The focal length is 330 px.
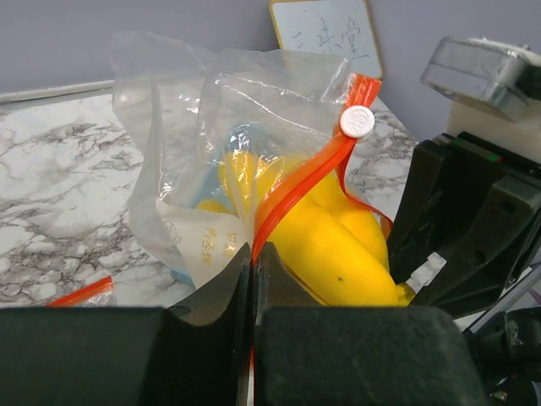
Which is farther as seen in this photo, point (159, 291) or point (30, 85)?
point (30, 85)

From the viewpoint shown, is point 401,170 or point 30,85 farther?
point 401,170

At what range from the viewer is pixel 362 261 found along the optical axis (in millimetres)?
169

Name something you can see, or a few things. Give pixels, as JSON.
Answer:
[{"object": "bag", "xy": [194, 110]}, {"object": "white slider", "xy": [357, 121]}]

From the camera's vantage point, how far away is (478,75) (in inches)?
5.79

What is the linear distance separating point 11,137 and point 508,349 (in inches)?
33.34

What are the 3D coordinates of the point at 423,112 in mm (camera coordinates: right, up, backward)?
(372, 234, -815)

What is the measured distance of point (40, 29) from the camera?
53.3 cm

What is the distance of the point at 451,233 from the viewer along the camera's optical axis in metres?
0.226

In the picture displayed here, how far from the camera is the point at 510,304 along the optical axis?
1.965 feet

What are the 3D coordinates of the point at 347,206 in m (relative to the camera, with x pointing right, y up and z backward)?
(0.046, 0.000, -0.204)

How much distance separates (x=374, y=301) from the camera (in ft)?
0.545

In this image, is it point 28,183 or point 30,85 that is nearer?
point 28,183

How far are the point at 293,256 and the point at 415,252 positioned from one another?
0.103 metres

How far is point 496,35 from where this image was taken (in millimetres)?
643

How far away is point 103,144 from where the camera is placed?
22.80 inches

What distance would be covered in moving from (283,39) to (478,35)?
1.317ft

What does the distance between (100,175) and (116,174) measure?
25 mm
